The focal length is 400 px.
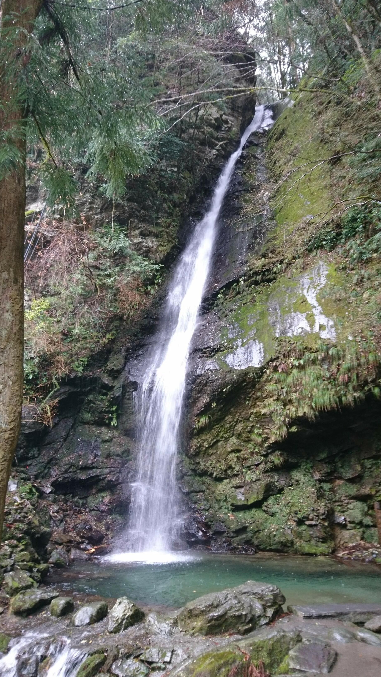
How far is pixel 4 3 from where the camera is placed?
12.6 feet

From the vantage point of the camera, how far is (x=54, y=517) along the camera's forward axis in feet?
25.9

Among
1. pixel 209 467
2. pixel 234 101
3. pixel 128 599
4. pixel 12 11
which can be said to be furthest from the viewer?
pixel 234 101

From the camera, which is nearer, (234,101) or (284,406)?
(284,406)

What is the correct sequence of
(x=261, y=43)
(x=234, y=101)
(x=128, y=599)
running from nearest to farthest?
(x=128, y=599) → (x=261, y=43) → (x=234, y=101)

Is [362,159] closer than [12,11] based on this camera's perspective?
No

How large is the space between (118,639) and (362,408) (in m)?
4.54

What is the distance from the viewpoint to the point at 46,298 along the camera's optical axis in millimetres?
10062

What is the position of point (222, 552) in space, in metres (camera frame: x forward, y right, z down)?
(7.14, 0.56, 3.74)

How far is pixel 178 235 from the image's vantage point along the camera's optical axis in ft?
40.4

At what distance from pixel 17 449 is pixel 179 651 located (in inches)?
242

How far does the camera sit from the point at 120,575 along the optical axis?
248 inches

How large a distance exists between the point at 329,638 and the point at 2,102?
5.48m

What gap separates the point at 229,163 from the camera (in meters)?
13.9

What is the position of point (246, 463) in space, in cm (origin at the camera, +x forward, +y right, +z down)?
(752, 104, 232)

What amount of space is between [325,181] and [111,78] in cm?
538

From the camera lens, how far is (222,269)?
10.2m

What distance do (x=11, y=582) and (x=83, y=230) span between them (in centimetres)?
851

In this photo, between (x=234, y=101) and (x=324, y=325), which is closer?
(x=324, y=325)

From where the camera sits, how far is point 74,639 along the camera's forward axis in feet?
13.4

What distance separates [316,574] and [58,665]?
3.45 metres

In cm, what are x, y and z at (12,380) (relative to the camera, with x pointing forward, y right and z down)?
(318, -140, 33)

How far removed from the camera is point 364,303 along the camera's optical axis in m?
6.59
